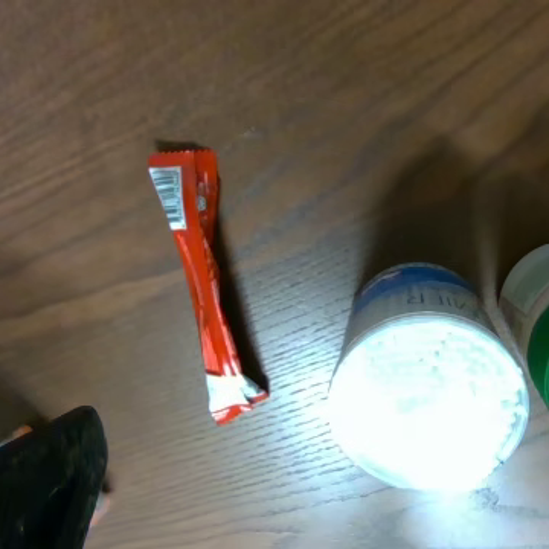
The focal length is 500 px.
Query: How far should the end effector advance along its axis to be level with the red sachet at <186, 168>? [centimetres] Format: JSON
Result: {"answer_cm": 17.6}
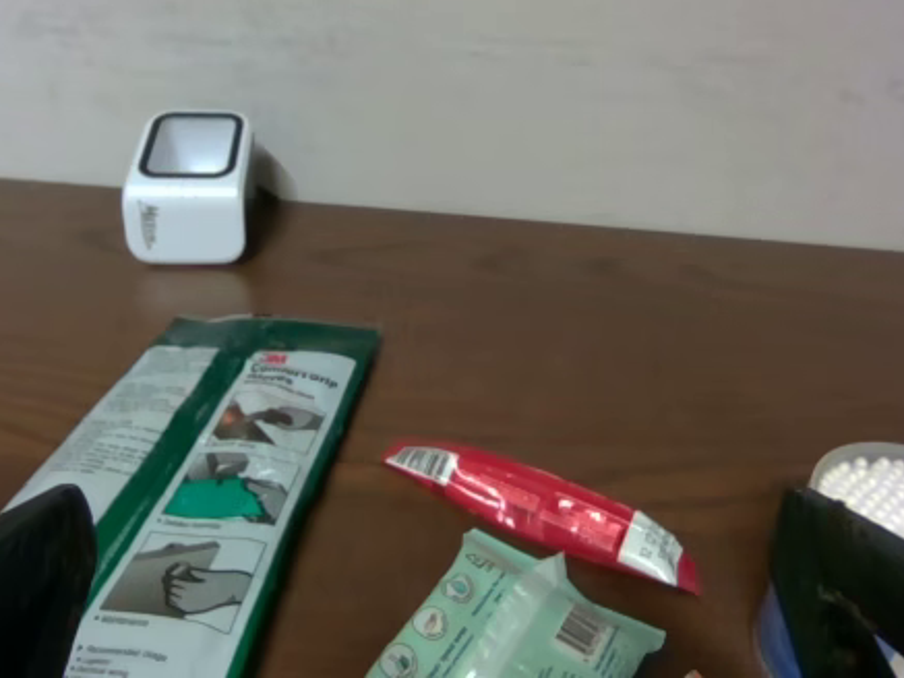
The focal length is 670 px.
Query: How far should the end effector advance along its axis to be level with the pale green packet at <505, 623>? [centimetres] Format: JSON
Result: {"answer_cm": 9.5}
